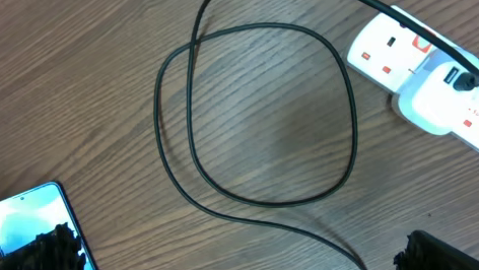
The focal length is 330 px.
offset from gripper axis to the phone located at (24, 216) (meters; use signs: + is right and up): (-0.261, -0.184)
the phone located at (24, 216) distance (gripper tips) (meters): 0.392
